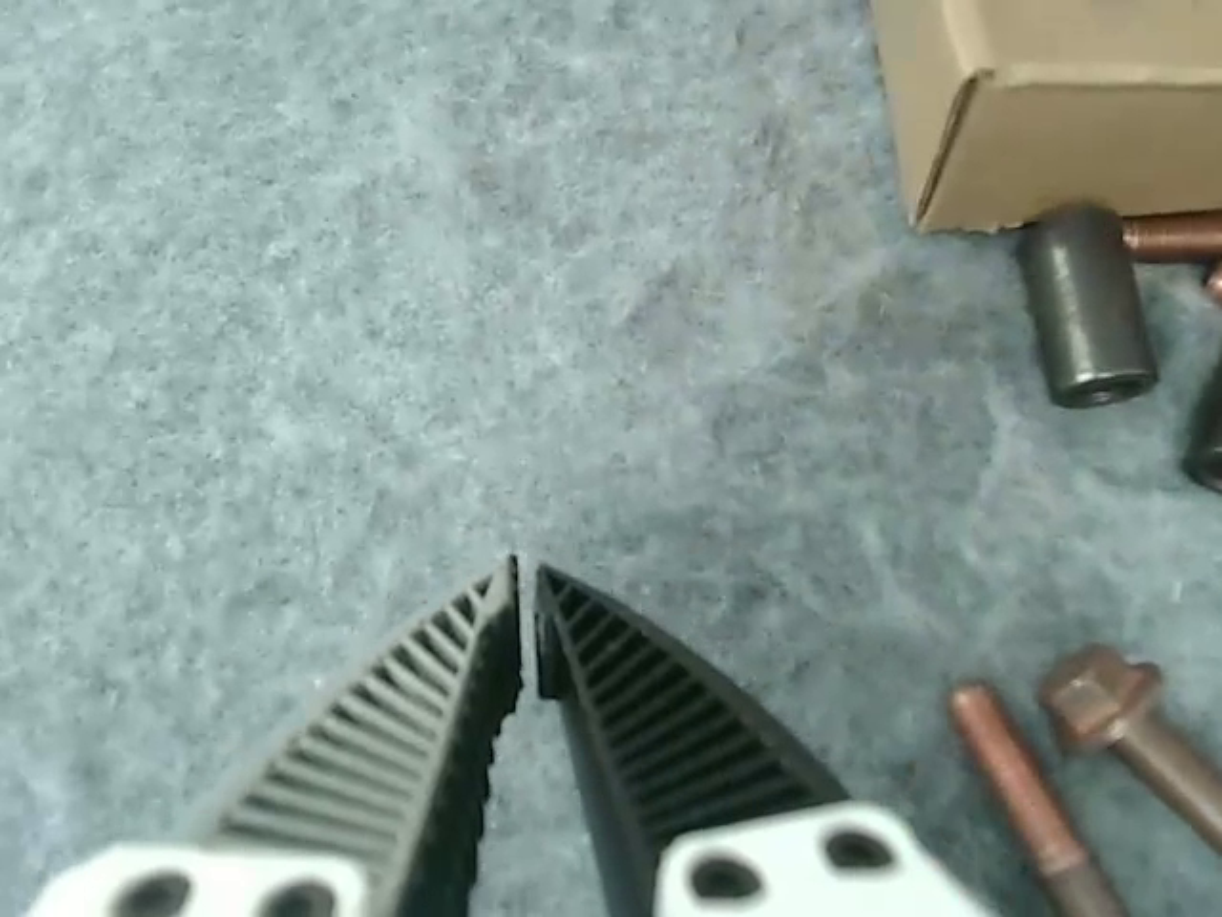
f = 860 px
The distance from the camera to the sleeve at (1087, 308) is 15.0 cm.
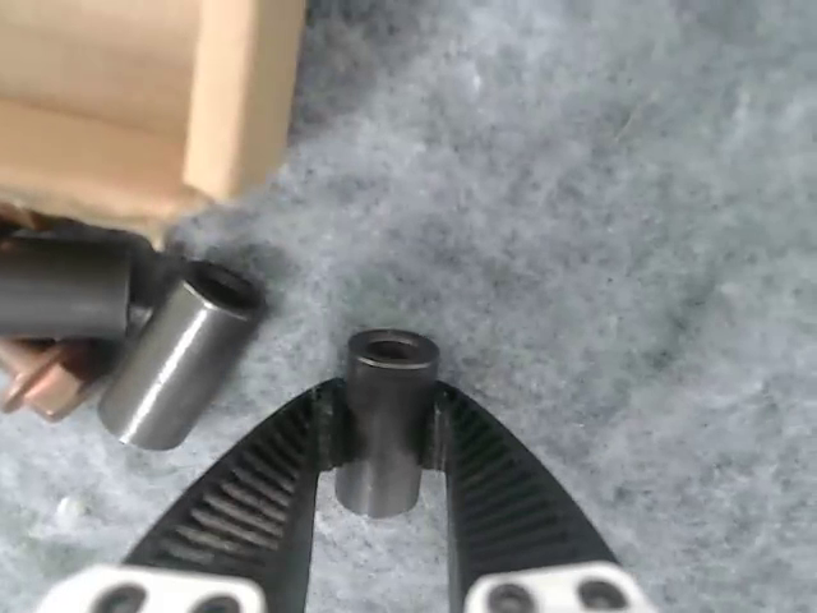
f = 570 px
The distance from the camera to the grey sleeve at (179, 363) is 10.4 cm.
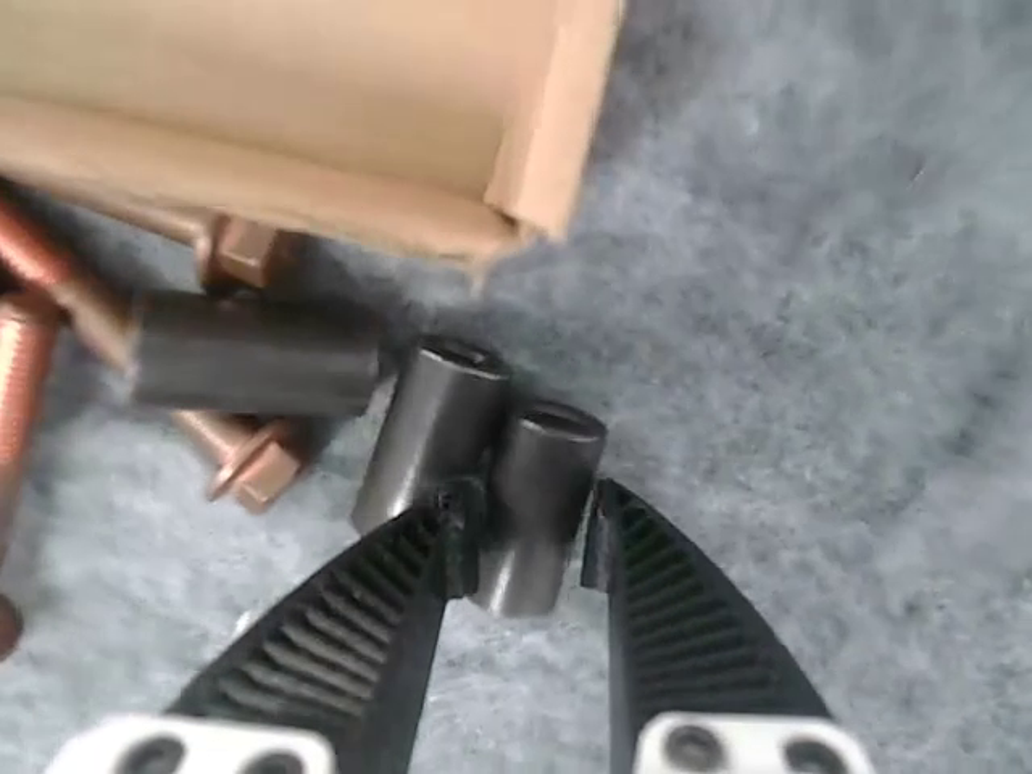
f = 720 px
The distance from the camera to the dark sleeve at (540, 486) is 11.5 cm.
